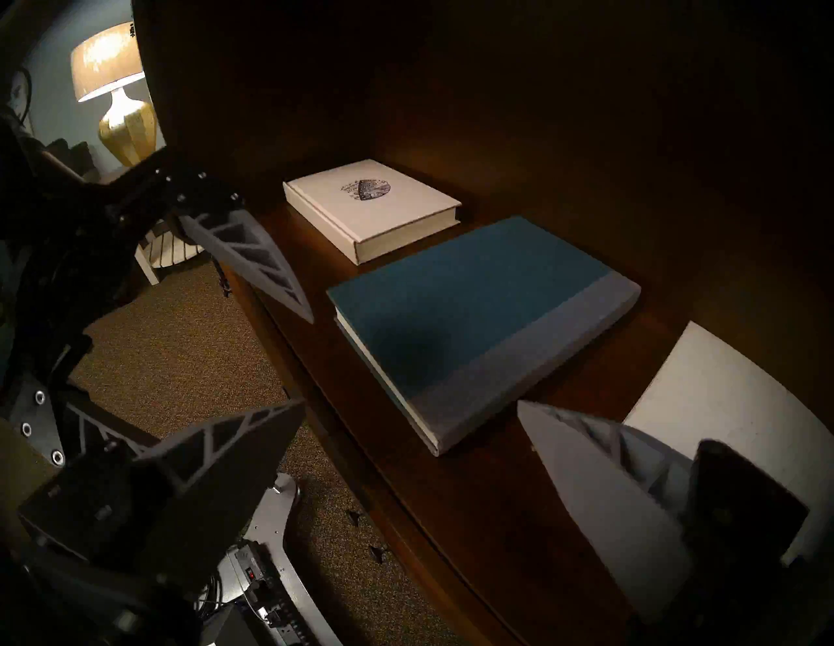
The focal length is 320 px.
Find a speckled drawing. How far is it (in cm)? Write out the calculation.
Location: (363, 189)
Edge pixels: (347, 192), (390, 185)
Size in pixels = sqrt((390 - 347)**2 + (192 - 185)**2) = 44 px
Real size ~ 6.2 cm
Depth = focal length * real size / size in pixels = 320 * 6.2 / 44 = 45.1 cm
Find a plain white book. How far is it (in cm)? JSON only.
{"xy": [708, 391], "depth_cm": 20.2}
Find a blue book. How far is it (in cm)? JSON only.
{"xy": [464, 321], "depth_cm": 25.0}
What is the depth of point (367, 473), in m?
0.208
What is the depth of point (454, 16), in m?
0.288
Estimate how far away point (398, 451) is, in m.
0.209
